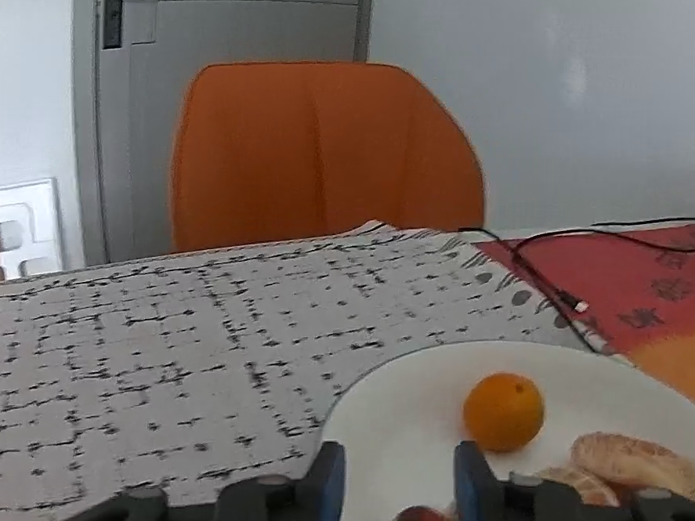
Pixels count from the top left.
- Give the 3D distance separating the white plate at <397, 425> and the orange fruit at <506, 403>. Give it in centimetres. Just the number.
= 5.4
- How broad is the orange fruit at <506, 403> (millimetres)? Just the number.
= 41
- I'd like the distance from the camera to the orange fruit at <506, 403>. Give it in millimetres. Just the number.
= 282
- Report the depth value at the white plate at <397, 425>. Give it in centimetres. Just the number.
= 28.1
